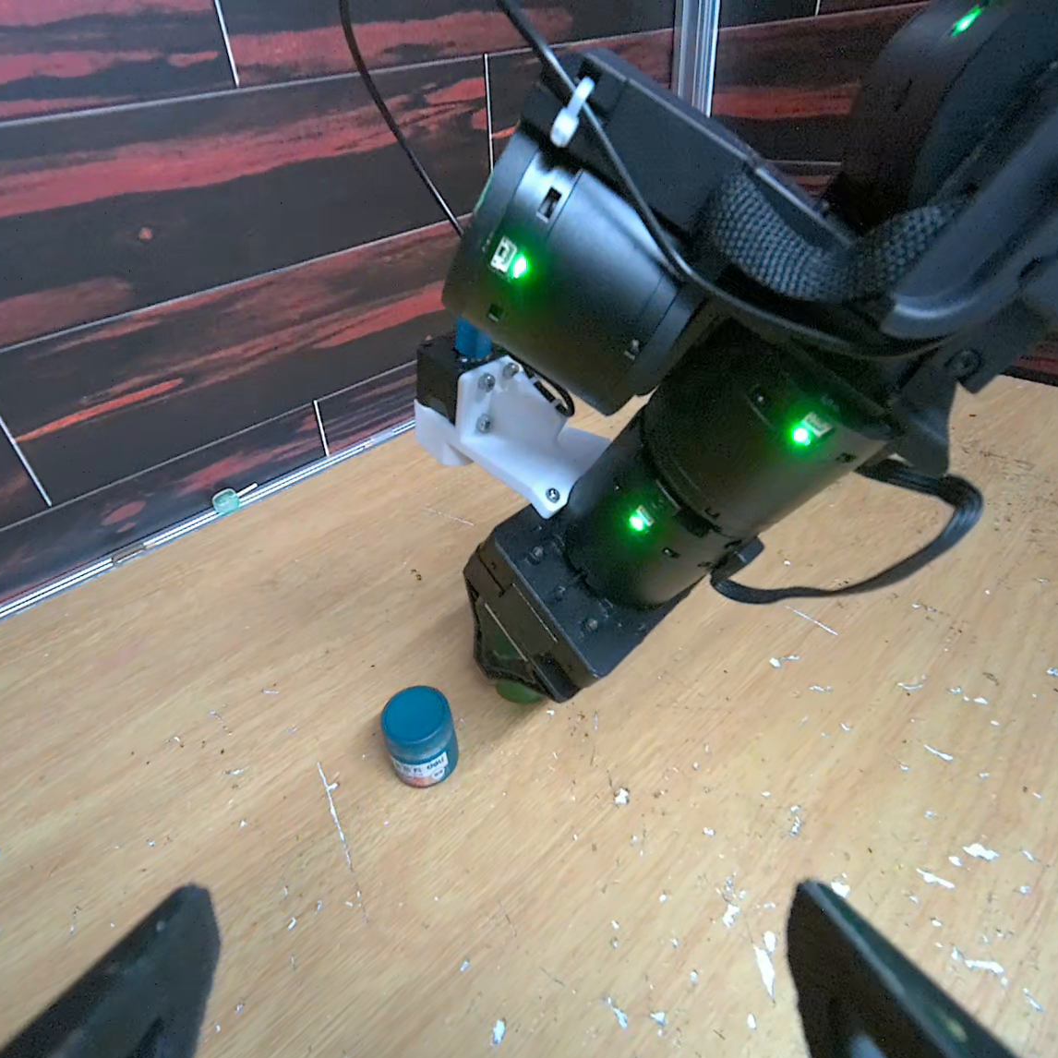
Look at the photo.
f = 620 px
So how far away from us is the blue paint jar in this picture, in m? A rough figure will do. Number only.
0.29
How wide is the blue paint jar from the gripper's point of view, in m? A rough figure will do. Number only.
0.03
